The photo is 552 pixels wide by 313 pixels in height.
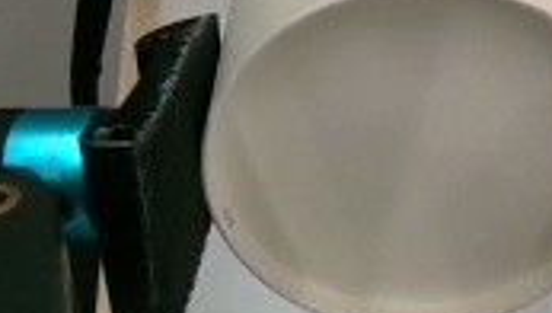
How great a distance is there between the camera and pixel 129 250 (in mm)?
79

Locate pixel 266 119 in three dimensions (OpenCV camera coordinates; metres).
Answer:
(-0.001, -0.004, 0.081)

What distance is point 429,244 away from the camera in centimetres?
8.9

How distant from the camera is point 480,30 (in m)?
0.07

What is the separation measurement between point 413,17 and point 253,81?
1.9 cm

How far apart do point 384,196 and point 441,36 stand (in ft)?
0.07

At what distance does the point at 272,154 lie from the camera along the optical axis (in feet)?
0.28

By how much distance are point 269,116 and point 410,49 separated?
0.72 inches

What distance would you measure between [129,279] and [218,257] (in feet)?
0.41

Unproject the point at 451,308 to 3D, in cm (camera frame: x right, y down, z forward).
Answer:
(2.4, 2.1, 9.4)

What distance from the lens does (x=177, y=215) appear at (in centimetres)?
8.6

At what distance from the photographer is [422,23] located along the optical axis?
71 millimetres

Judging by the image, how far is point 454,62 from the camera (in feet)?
0.24

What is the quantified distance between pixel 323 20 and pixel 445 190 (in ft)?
0.09

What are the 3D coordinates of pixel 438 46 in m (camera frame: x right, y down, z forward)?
(0.018, -0.012, 0.073)

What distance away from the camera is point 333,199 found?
0.09 m

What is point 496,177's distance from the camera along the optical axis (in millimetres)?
83
